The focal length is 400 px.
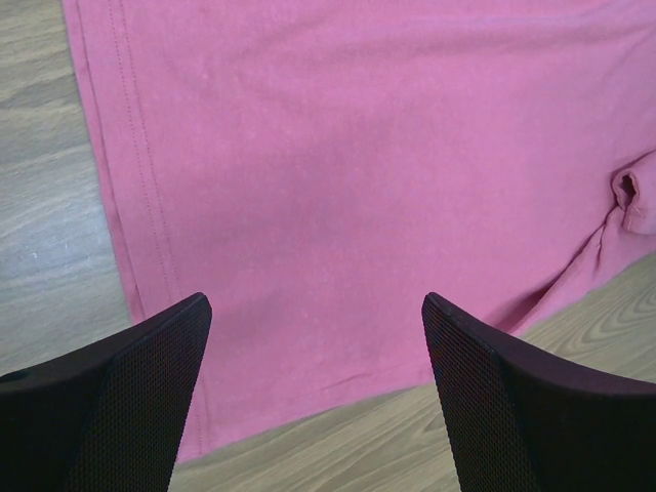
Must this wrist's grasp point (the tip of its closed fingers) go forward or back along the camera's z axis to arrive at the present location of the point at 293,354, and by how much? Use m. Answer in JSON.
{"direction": "forward", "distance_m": 0.108}

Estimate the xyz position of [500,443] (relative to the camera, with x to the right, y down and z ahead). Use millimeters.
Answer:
(35, 40, 83)

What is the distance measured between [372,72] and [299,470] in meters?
0.266

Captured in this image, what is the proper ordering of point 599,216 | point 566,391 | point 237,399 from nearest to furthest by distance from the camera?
point 566,391
point 237,399
point 599,216

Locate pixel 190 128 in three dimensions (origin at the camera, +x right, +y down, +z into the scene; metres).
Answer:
(-0.079, -0.069, 0.225)

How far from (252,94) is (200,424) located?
201 millimetres

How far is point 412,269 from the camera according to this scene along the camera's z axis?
0.276 meters

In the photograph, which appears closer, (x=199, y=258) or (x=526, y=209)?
(x=199, y=258)

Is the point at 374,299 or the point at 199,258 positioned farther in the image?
the point at 374,299

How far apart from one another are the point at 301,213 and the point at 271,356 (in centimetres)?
9.2

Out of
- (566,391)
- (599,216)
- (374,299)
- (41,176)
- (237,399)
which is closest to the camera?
(566,391)

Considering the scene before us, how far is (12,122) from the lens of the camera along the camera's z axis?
20.0 cm

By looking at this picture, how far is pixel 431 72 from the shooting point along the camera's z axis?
0.264 metres

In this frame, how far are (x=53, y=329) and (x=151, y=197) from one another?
0.291 ft

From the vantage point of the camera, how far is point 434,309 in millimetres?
135

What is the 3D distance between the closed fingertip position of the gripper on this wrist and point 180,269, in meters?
0.115

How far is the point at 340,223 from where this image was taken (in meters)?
0.257

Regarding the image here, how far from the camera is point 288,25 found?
0.770ft

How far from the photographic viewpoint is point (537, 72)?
11.36 inches

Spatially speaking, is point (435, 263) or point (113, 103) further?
point (435, 263)

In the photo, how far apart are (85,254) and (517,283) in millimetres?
289

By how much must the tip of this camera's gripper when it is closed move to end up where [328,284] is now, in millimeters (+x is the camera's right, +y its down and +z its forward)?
(5, 3, 110)

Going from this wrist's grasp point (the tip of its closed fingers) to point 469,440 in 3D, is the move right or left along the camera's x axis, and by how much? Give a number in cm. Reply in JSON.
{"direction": "right", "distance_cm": 4.2}

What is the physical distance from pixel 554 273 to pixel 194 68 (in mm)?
293

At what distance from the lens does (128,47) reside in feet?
0.695

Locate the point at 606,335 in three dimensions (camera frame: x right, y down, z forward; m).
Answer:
(0.235, 0.072, 0.338)

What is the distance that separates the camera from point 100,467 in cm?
8.0
